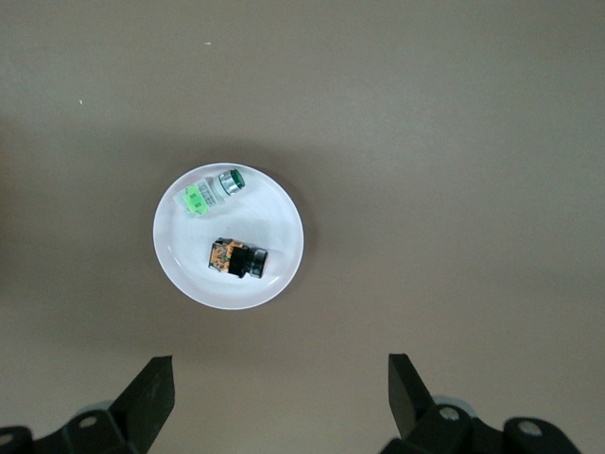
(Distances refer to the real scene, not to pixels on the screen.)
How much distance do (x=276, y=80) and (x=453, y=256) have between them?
302mm

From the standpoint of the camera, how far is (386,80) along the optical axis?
0.41 metres

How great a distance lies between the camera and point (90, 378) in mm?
517

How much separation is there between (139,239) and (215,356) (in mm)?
187

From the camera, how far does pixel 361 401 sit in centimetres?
51.0

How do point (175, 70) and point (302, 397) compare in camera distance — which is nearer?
point (175, 70)

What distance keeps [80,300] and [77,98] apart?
260mm

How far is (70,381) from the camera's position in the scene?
519 mm

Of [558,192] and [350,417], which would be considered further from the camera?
[350,417]

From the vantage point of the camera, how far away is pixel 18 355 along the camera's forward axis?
1.678 ft

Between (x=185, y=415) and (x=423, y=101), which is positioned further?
(x=185, y=415)

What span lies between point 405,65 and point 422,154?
0.334ft

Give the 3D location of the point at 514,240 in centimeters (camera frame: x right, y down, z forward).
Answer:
(26.1, 1.5, 45.1)

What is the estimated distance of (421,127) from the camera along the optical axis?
16.70 inches

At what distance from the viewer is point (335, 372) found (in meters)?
0.50

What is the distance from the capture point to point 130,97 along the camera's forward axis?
42.8 cm

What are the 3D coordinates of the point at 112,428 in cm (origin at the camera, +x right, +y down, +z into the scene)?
(-5.3, 5.5, 10.0)

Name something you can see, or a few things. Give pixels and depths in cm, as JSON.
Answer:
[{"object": "pink plate", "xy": [189, 255], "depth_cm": 46.6}]
